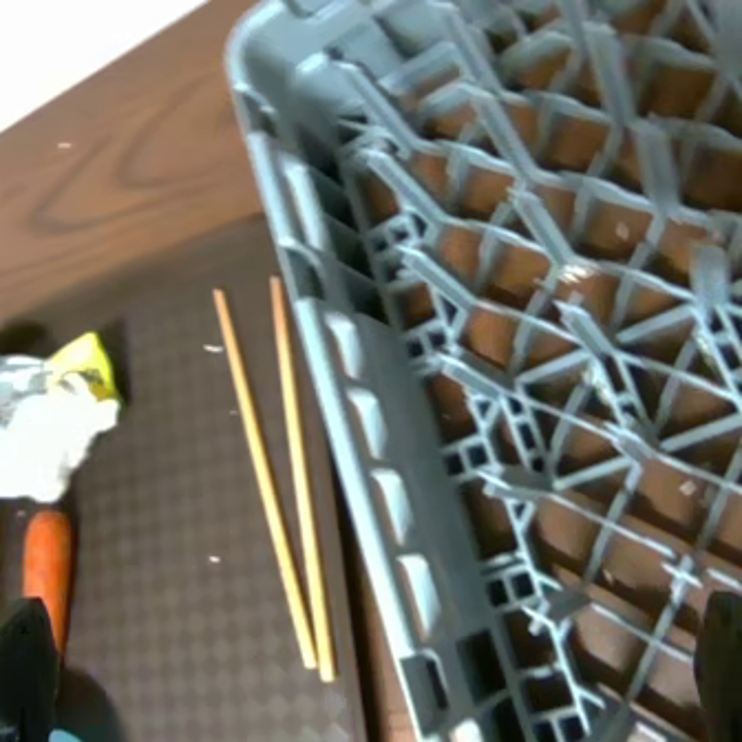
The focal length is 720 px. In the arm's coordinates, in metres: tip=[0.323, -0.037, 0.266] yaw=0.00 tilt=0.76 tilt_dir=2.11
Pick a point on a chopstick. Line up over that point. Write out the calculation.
Chopstick: pixel (327, 639)
Where the gripper would land: (636, 575)
Gap right in the image: about -0.164 m
Gap up in the image: about -0.038 m
Image right, in the arm's axes = (cos(yaw), sin(yaw)) = (cos(0.00), sin(0.00)) = (1.000, 0.000)
Image up, in the arm's axes = (-sin(yaw), cos(yaw)) = (0.000, 1.000)
Move = gap right * image right + gap up * image up = -0.164 * (1.000, 0.000) + (-0.038) * (0.000, 1.000) = (-0.164, -0.038) m
New position = tip + move = (0.323, -0.037) + (-0.164, -0.038) = (0.159, -0.075) m
Distance to move = sqrt((-0.164)^2 + (-0.038)^2) = 0.168 m
Lined up before moving (within 0.02 m)? 0.168 >= 0.02, so no
